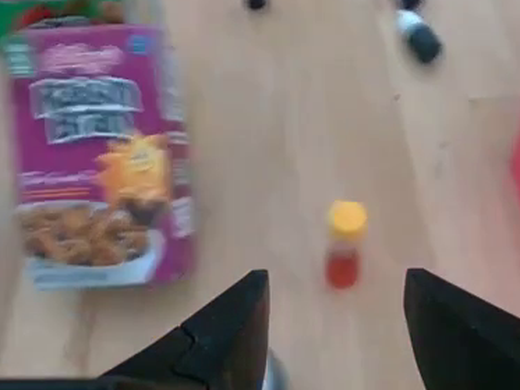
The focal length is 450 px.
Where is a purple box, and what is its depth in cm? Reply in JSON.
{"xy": [105, 212], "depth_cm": 21.4}
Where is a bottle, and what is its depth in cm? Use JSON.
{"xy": [347, 216], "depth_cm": 19.4}
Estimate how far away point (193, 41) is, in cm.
35.0
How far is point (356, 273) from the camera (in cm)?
23.6
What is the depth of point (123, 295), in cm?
24.8
